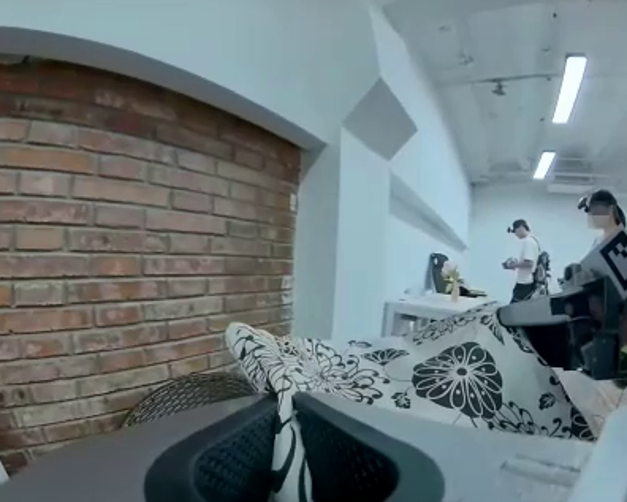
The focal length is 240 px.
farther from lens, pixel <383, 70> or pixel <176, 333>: pixel <383, 70>
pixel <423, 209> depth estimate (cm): 203
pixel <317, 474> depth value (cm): 8
